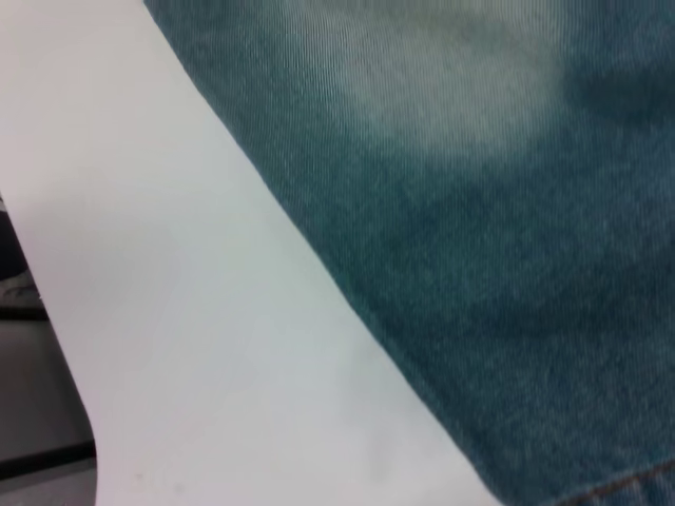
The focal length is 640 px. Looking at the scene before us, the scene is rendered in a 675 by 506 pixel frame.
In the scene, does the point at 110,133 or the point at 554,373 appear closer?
the point at 554,373

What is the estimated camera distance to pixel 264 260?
0.775 ft

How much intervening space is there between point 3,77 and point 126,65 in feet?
0.22

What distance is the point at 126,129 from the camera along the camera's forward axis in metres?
0.26

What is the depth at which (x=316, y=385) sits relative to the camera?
224 mm

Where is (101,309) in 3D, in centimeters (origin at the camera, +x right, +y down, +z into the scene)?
(-9.7, 2.2, 25.8)

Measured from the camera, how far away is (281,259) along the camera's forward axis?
234 millimetres

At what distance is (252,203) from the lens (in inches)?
9.47

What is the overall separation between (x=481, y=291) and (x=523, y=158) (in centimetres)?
4.4

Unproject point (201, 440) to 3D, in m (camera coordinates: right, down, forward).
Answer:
(-0.052, 0.068, 0.236)

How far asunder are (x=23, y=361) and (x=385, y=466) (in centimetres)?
46.6

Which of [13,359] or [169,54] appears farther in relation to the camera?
[13,359]

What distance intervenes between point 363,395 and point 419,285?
0.04m

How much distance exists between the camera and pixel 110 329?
25.6 cm

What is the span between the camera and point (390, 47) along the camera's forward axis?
0.723 ft

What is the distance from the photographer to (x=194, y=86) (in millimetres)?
256

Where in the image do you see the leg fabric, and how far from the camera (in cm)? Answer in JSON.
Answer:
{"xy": [475, 211], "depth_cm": 20.4}
